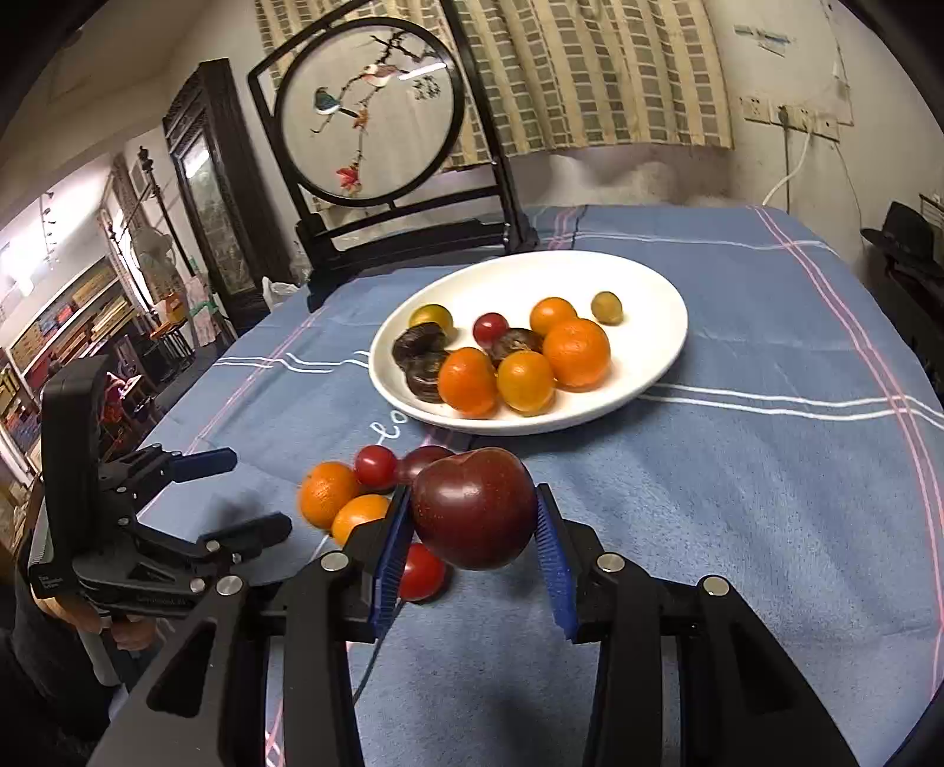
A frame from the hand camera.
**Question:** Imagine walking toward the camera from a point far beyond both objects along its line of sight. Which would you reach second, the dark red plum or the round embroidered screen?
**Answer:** the dark red plum

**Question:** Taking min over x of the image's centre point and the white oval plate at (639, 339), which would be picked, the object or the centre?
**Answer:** the centre

